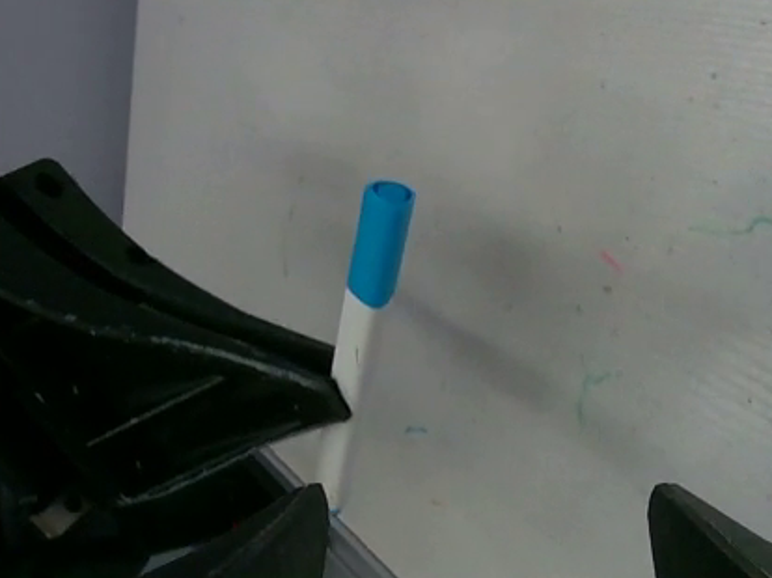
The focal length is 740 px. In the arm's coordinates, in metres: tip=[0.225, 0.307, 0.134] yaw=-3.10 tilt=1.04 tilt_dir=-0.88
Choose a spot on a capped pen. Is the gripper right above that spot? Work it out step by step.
Capped pen: pixel (379, 241)
Going straight down, the gripper lands at: (767, 399)
Gap right in the picture ~ -0.039 m
Gap up in the picture ~ 0.046 m
Picture right, in the arm's axes = (cos(yaw), sin(yaw)) = (cos(-3.10), sin(-3.10)) = (-0.999, -0.042)
Picture up, in the arm's axes = (-sin(yaw), cos(yaw)) = (0.042, -0.999)
Move = gap right * picture right + gap up * picture up = -0.039 * (-0.999, -0.042) + 0.046 * (0.042, -0.999) = (0.041, -0.044) m
Goal = tip + move = (0.225, 0.307) + (0.041, -0.044) = (0.266, 0.263) m
Distance to move = sqrt(0.041**2 + (-0.044)**2) = 0.060 m
Lined up (within 0.02 m)? 0.060 >= 0.02, so no
